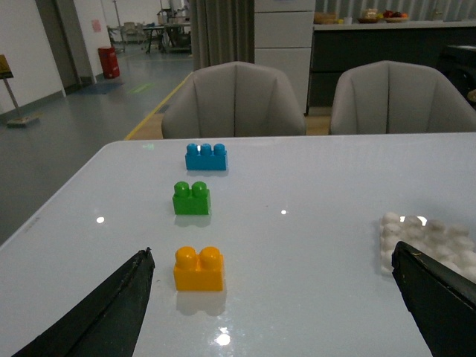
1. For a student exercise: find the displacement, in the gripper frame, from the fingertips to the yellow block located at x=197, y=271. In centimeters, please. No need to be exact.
left by 6cm, down by 22cm, forward by 20cm
